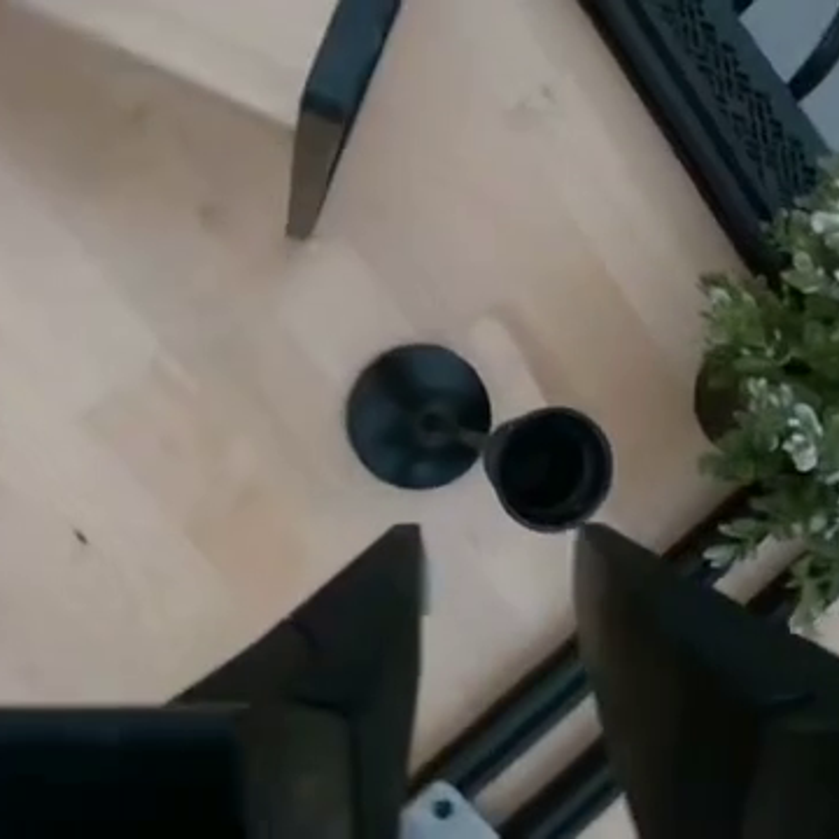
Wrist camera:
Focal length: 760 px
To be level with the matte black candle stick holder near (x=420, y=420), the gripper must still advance 233 mm.
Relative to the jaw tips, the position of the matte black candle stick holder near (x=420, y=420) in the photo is higher.
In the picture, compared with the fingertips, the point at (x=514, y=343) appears higher.
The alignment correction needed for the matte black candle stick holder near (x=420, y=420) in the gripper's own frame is 11 mm left and 65 mm down.
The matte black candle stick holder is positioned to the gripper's left.
